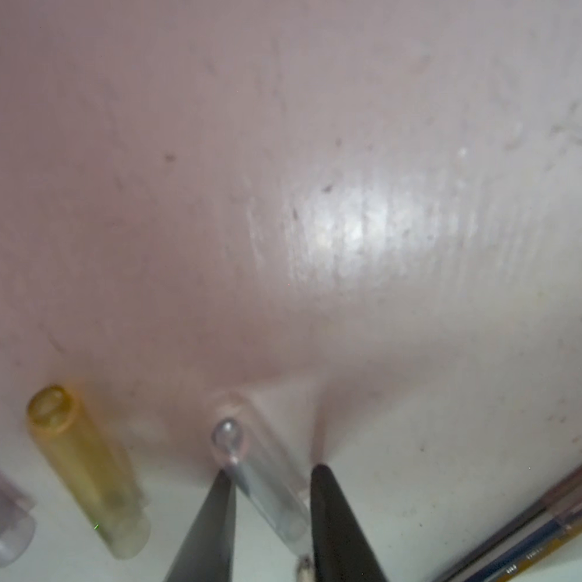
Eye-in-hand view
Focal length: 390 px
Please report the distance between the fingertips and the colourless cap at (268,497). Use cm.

approx. 0.9 cm

